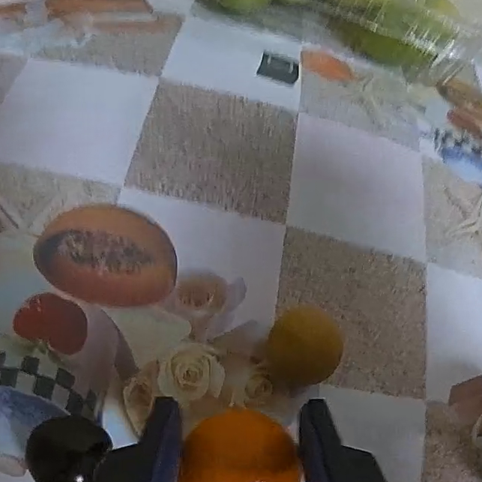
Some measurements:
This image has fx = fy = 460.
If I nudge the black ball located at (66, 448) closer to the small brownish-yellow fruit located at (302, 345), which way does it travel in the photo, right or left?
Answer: Right
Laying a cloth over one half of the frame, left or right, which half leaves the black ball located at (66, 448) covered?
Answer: Left
